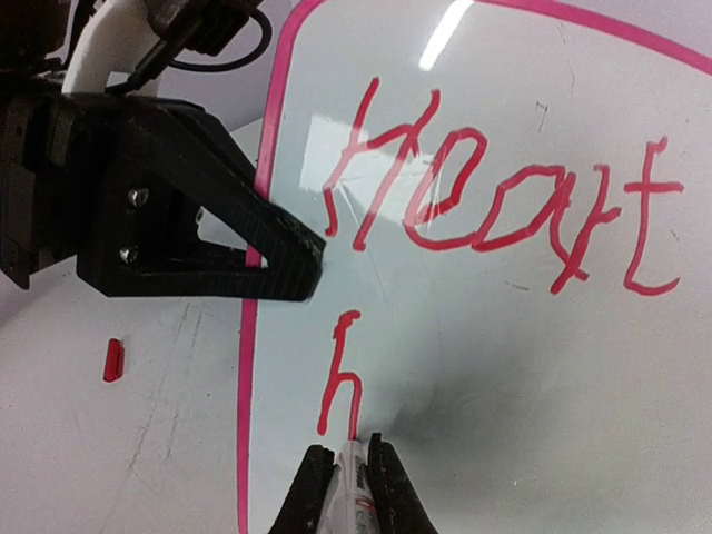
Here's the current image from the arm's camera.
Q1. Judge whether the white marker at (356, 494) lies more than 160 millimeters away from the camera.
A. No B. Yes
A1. A.

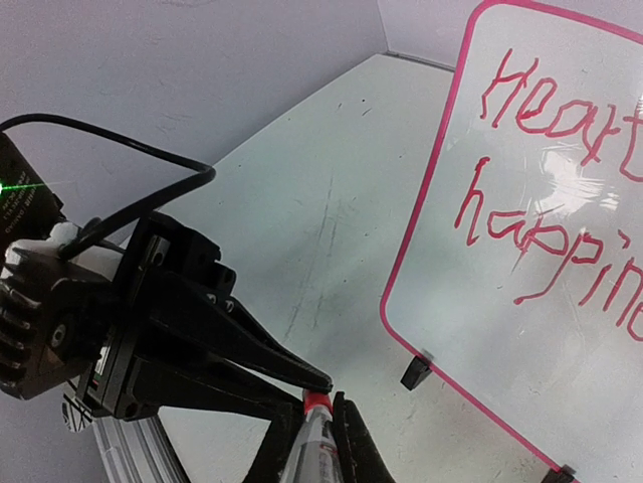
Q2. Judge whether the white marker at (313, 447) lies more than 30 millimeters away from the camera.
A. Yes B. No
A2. A.

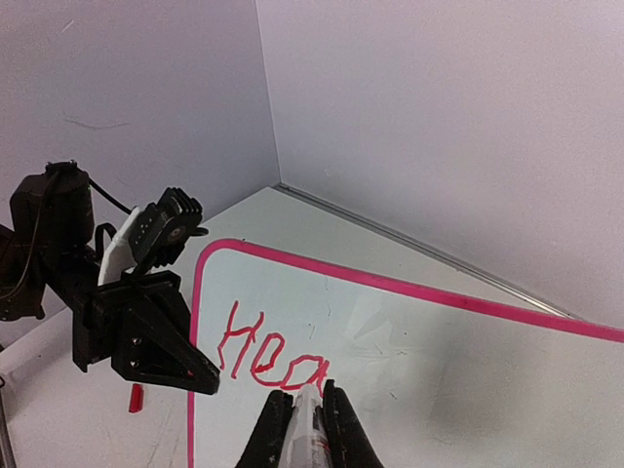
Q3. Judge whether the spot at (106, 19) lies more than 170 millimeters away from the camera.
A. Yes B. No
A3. A.

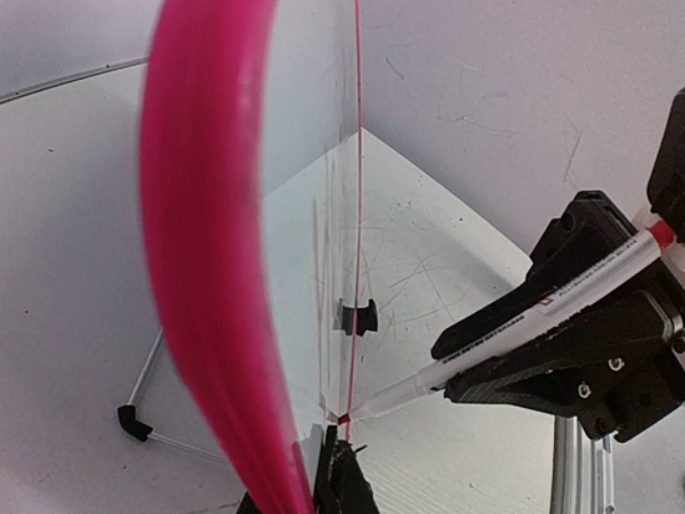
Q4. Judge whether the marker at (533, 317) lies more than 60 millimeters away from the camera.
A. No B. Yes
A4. B.

